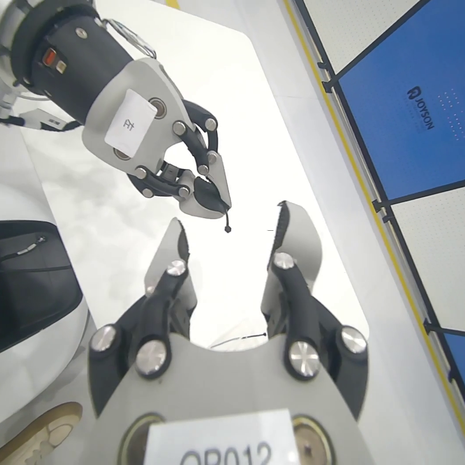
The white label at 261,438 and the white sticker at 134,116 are 16 cm apart.
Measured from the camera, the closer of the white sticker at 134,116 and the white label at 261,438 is the white label.
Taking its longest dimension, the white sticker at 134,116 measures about 4 cm.
